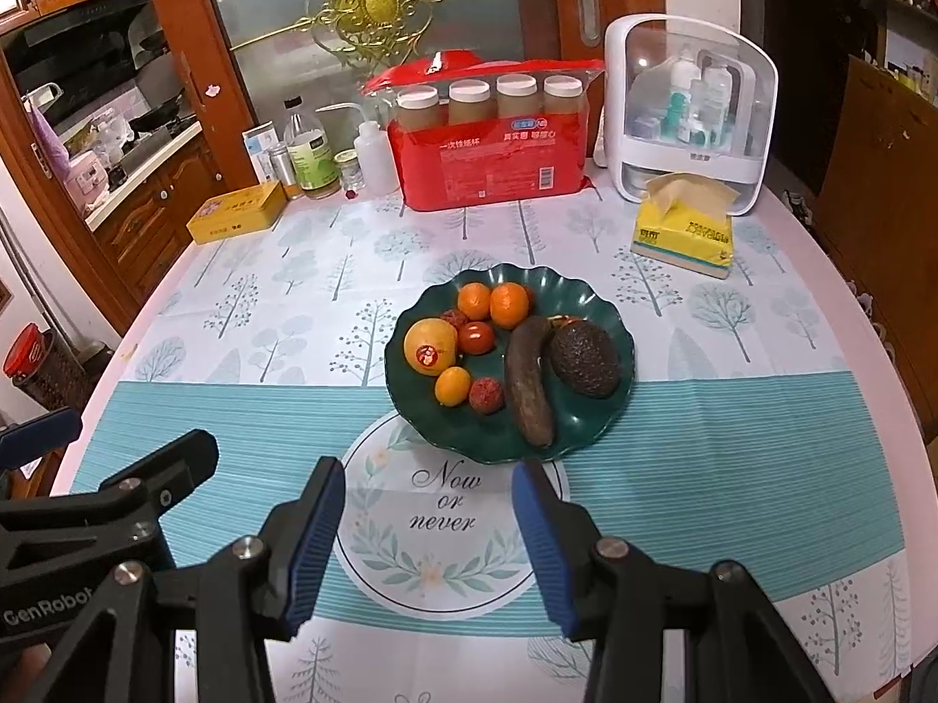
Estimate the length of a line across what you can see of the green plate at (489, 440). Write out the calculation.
True size ≈ 24.0 cm
Edges: (386, 371), (634, 353)
Size in the image = √((634 − 386)² + (371 − 353)²) = 249 px
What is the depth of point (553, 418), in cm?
33.6
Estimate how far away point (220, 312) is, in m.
0.56
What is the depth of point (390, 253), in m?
0.57
